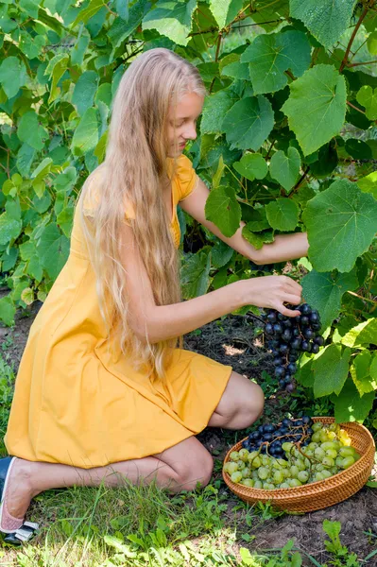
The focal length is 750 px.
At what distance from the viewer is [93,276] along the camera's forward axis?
236 cm

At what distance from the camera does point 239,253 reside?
8.32ft

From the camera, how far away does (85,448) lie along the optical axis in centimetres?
224

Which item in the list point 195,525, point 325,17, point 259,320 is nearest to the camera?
point 325,17

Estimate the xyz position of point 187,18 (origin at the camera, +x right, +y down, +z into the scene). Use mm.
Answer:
(-3, -721, 2031)

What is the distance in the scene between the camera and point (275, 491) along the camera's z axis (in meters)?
2.06

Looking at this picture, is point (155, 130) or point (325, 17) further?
point (155, 130)

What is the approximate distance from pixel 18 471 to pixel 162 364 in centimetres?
55

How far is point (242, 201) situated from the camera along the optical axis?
2176 mm

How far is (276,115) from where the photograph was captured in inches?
83.0

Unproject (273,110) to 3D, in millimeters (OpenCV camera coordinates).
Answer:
(240, -489, 2107)

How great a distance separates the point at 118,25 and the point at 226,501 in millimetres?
1561

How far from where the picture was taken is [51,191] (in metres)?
3.27

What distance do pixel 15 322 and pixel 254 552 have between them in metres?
1.96

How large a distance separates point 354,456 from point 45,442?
0.92m

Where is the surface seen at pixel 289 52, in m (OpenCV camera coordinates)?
(0.27, -0.61, 1.97)

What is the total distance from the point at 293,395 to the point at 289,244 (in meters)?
0.65

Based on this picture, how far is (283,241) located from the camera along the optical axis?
2.28 m

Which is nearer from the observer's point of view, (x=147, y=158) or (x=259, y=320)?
(x=147, y=158)

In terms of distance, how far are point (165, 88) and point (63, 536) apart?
1295 mm

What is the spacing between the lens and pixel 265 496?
2072mm

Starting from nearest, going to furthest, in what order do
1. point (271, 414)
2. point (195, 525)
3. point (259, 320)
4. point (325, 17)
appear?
point (325, 17), point (195, 525), point (271, 414), point (259, 320)
